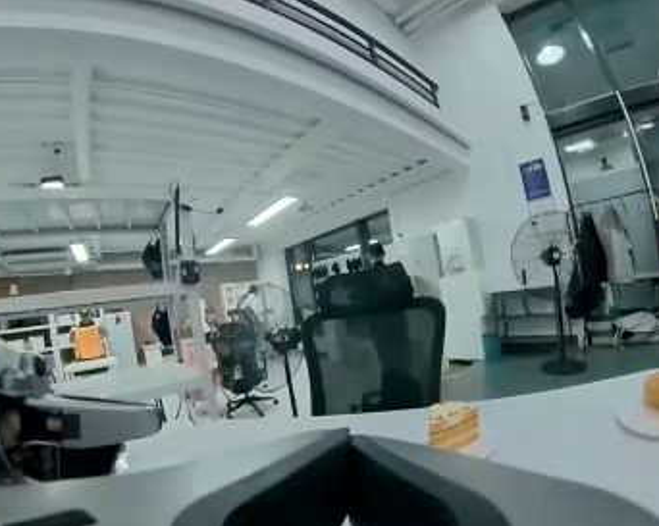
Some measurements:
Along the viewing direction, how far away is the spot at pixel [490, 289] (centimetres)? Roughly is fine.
329 centimetres
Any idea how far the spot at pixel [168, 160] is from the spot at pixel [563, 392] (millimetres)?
3494 millimetres
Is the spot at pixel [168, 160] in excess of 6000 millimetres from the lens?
no
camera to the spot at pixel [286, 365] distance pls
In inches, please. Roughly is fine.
79 inches
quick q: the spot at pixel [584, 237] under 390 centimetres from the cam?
yes
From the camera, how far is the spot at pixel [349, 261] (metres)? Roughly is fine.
4.51 metres
